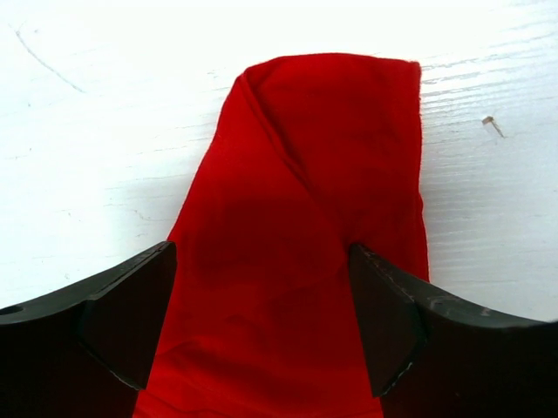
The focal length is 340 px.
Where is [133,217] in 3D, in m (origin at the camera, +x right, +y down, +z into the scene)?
(-0.068, 0.002, 0.168)

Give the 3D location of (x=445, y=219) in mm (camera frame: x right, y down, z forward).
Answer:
(70, 3, 138)

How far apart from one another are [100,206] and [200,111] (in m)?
0.072

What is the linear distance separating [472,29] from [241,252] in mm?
121

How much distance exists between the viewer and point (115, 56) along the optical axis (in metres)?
0.145

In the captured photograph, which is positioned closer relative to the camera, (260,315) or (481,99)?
(481,99)

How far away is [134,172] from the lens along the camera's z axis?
6.32 inches

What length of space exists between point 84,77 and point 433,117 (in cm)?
14.9

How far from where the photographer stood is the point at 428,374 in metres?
0.071

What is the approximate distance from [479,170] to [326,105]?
63mm

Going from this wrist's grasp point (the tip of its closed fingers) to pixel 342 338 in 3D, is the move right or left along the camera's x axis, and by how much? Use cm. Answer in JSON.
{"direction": "right", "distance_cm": 3.7}

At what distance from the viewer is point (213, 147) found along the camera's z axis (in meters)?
0.144

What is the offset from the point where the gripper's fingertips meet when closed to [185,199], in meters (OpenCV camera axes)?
(-0.035, -0.023, 0.009)

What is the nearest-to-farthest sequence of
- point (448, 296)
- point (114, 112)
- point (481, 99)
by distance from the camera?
point (448, 296) → point (481, 99) → point (114, 112)

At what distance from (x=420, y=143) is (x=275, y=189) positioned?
0.194ft

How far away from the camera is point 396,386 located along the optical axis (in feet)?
0.294

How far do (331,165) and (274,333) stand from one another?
82 millimetres

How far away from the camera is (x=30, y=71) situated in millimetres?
155

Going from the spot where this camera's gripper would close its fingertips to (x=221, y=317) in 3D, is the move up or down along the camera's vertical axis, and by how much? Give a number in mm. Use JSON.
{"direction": "down", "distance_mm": 33}

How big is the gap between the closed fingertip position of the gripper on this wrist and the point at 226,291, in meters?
0.027

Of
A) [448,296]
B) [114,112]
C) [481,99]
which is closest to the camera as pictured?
[448,296]

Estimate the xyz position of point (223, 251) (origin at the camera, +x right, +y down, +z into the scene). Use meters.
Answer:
(-0.022, 0.017, 0.154)

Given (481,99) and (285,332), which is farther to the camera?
(285,332)

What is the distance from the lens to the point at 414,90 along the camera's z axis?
12.4cm

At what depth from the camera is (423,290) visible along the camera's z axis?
9.1 cm

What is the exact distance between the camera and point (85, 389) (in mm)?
81

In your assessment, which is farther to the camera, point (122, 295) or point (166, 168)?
point (166, 168)
